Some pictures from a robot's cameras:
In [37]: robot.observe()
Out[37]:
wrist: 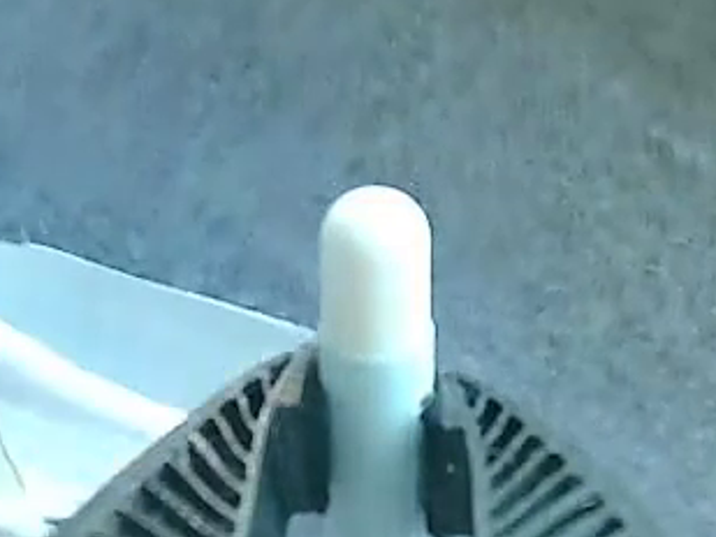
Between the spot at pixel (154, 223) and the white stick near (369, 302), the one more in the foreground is the white stick near (369, 302).
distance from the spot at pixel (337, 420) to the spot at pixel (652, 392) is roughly twenty-seven centimetres
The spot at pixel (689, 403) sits thirty-seven centimetres from the camera.
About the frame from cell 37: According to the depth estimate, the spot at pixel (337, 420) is thirteen centimetres from the camera.
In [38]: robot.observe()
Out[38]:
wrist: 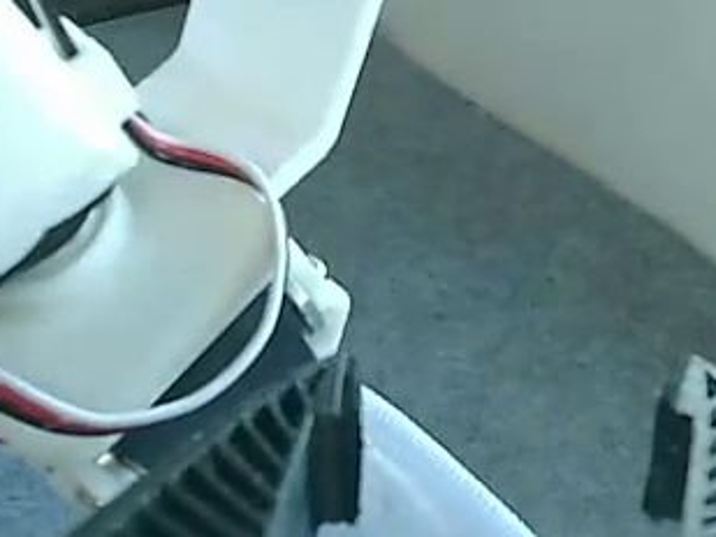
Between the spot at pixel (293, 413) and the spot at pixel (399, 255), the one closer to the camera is the spot at pixel (293, 413).
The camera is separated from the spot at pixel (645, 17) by fifty-three centimetres.
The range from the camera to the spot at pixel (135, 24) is seventy-one centimetres.
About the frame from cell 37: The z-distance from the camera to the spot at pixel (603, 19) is forty-four centimetres.
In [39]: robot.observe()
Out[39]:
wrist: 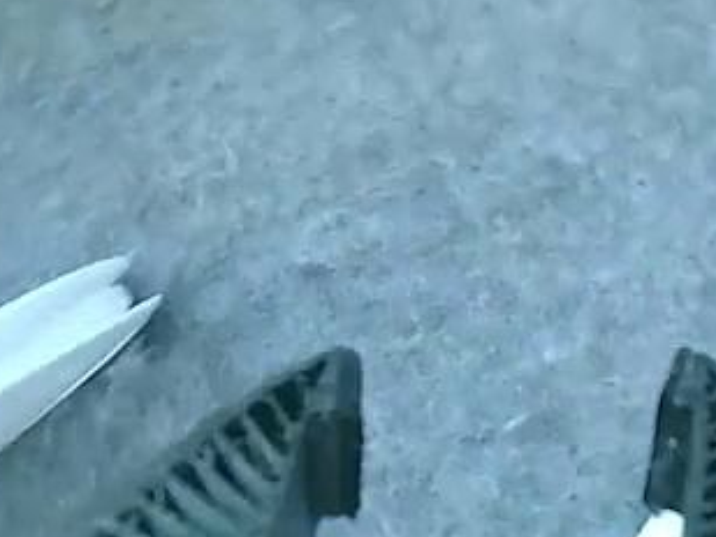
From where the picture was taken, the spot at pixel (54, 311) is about thirty centimetres away.
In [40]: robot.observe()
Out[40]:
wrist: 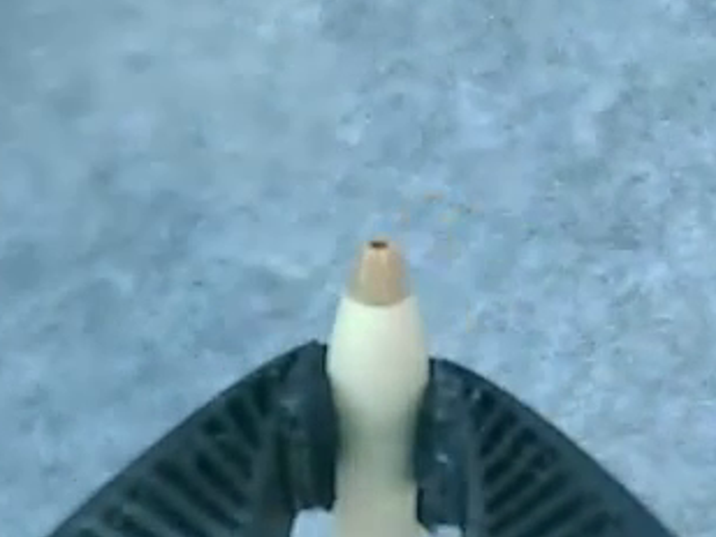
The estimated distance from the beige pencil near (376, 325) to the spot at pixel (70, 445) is eleven centimetres.
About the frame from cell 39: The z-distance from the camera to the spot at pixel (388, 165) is twenty-eight centimetres.
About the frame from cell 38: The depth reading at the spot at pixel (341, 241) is fifty-four centimetres.
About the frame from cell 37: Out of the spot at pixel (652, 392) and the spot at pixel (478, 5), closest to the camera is the spot at pixel (652, 392).
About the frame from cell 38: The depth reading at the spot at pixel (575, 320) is fifty-one centimetres.
